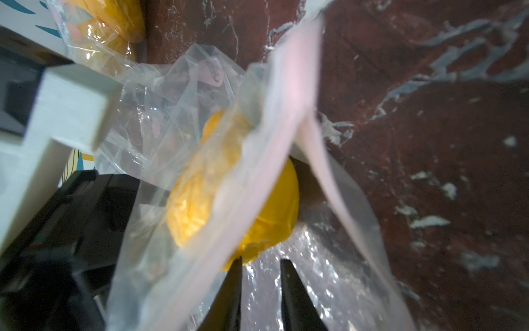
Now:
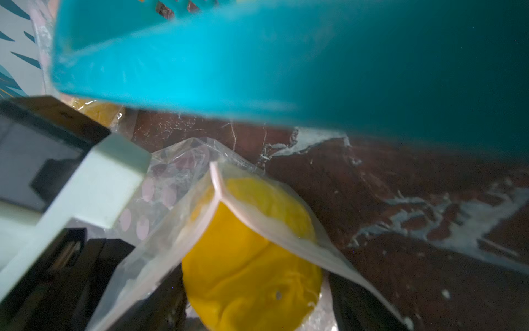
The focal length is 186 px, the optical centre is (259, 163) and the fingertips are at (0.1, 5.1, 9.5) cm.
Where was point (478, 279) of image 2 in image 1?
out of view
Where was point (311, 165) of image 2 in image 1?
[324, 34]
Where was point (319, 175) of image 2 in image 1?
[334, 44]
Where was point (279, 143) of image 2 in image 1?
[285, 23]
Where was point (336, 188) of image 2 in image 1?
[357, 52]
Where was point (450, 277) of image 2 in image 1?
[521, 117]
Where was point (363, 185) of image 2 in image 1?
[393, 34]
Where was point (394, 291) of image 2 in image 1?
[432, 155]
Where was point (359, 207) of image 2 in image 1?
[386, 66]
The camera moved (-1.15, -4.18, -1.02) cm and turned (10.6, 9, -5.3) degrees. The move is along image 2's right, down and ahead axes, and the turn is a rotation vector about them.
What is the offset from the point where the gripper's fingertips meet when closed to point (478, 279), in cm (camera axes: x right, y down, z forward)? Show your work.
Same point in image 1: out of view, so can't triangulate
Depth ≈ 7.9 cm
Right of the camera ≈ 9.3 cm
Down from the camera ≈ 4.6 cm
Offset = (right, down, depth) − fingertips = (9.3, 4.6, 7.9) − (0.1, 5.1, 9.5) = (9.2, -0.5, -1.6) cm
Between the fingers? no
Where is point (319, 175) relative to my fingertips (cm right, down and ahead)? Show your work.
Same point in image 1: (334, 44)
Lens distortion: small, but non-square pixels can throw off triangulation
Depth ≈ 11.8 cm
Right of the camera = (x − centre x) × depth ÷ focal length = (319 − 259) × 11.8 ÷ 186 = 3.8 cm
Down from the camera = (y − centre y) × depth ÷ focal length = (175 − 163) × 11.8 ÷ 186 = 0.8 cm
Offset = (right, down, depth) − fingertips = (3.8, 0.8, 11.8) − (0.1, 5.1, 9.5) = (3.7, -4.3, 2.3) cm
Between the fingers? no
